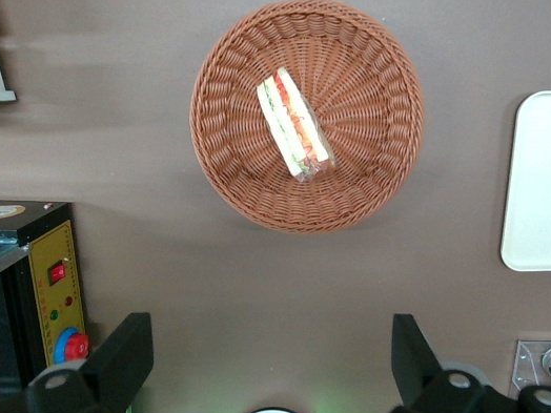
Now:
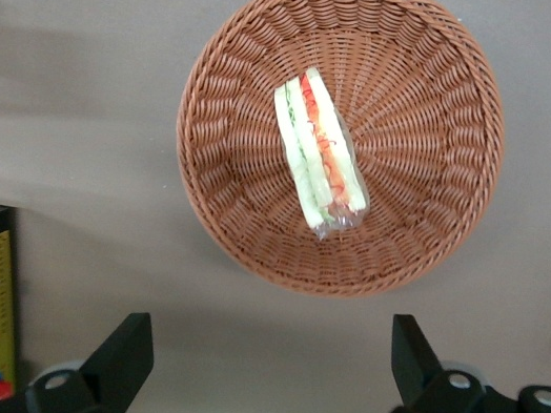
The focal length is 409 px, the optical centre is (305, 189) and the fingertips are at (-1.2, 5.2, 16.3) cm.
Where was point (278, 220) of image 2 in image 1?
[272, 183]
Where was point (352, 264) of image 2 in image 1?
[331, 208]
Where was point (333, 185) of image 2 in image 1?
[305, 146]
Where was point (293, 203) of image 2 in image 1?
[282, 169]
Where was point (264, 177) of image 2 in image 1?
[257, 152]
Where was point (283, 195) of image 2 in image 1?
[273, 164]
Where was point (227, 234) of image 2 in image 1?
[236, 197]
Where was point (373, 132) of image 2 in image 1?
[332, 109]
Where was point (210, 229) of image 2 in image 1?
[223, 194]
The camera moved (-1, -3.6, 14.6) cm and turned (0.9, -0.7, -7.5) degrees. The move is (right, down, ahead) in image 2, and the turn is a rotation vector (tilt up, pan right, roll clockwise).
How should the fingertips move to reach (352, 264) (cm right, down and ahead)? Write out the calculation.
In image 1: (331, 208)
Lens distortion: small
With the camera's turn undone = (331, 208) rotated by (-0.9, 0.7, 7.5) degrees = (333, 218)
Shift in y = 218 - 264 = -46 px
Pixels from centre = 218 - 189 = 29 px
Depth = (focal length * move down - pixels from centre * move ahead) / shift = (409 * (-3.6) - 29 * 14.6) / (-46) = (-1472.4 - 423.4) / (-46) = -1895.8 / (-46) = 41.2 cm
Right of the camera = (x - centre x) * depth / focal length = (352 - 305) * 41.2 / 409 = 4.7 cm
Down from the camera = (y - centre y) * depth / focal length = (264 - 189) * 41.2 / 409 = 7.6 cm
From the fingertips = (right, down, depth) - fingertips = (4.7, 7.6, 41.2) - (-1.2, 5.2, 16.3) = (5.9, 2.4, 24.9) cm
Would the fingertips close on that exact spot? no
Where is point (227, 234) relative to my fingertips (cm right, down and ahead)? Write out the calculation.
In image 1: (236, 197)
Lens distortion: small
With the camera's turn undone = (236, 197) rotated by (-0.9, 0.7, 7.5) degrees = (240, 195)
Shift in y = 195 - 234 = -39 px
Pixels from centre = 195 - 189 = 6 px
Depth = (focal length * move down - pixels from centre * move ahead) / shift = (409 * (-3.6) - 6 * 14.6) / (-39) = (-1472.4 - 87.6) / (-39) = -1560 / (-39) = 40.0 cm
Right of the camera = (x - centre x) * depth / focal length = (227 - 305) * 40.0 / 409 = -7.6 cm
Down from the camera = (y - centre y) * depth / focal length = (234 - 189) * 40.0 / 409 = 4.4 cm
From the fingertips = (right, down, depth) - fingertips = (-7.6, 4.4, 40.0) - (-1.2, 5.2, 16.3) = (-6.4, -0.8, 23.7) cm
Would the fingertips close on that exact spot? no
